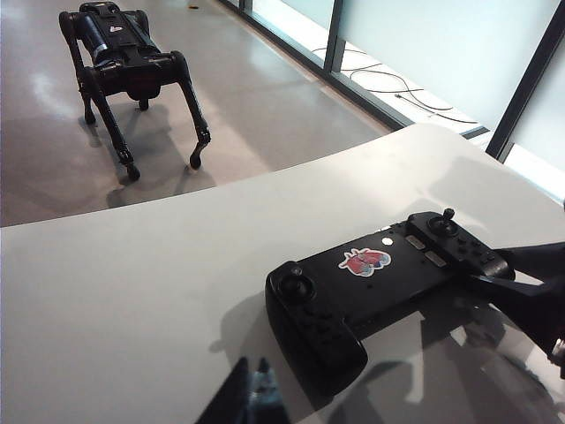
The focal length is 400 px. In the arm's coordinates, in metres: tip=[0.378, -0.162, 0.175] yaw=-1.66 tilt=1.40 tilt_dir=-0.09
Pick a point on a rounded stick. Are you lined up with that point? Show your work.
Rounded stick: at (300, 284)
Going straight down, the gripper lands: below the image
Gap right in the image ≈ 0.023 m
Gap up in the image ≈ 0.174 m
Image right, in the arm's axes = (cos(yaw), sin(yaw)) = (cos(-1.66), sin(-1.66)) = (-0.089, -0.996)
Image up, in the arm's axes = (-sin(yaw), cos(yaw)) = (0.996, -0.089)
Move = gap right × image right + gap up × image up = 0.023 × (-0.089, -0.996) + 0.174 × (0.996, -0.089) = (0.171, -0.038) m
Goal = tip + move = (0.378, -0.162) + (0.171, -0.038) = (0.549, -0.200) m
Length of the move = √(0.171² + (-0.038)²) = 0.175 m
Lined up (within 0.02 m)? 0.175 ≥ 0.02, so no
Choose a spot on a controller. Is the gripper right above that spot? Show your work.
Controller: at (380, 283)
Going straight down, the gripper lands: below the image
Gap right in the image ≈ 0.095 m
Gap up in the image ≈ 0.193 m
Image right, in the arm's axes = (cos(yaw), sin(yaw)) = (cos(-1.66), sin(-1.66)) = (-0.089, -0.996)
Image up, in the arm's axes = (-sin(yaw), cos(yaw)) = (0.996, -0.089)
Move = gap right × image right + gap up × image up = 0.095 × (-0.089, -0.996) + 0.193 × (0.996, -0.089) = (0.184, -0.112) m
Goal = tip + move = (0.378, -0.162) + (0.184, -0.112) = (0.562, -0.274) m
Length of the move = √(0.184² + (-0.112)²) = 0.215 m
Lined up (within 0.02 m)? 0.215 ≥ 0.02, so no
